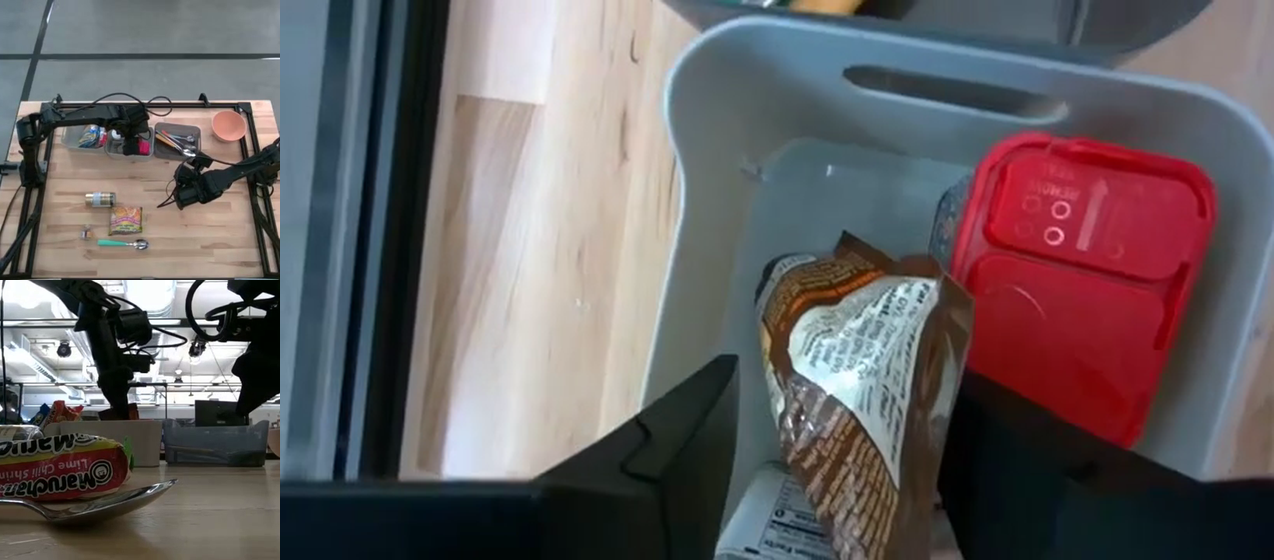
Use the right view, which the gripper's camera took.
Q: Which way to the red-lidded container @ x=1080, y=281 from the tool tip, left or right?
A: Right.
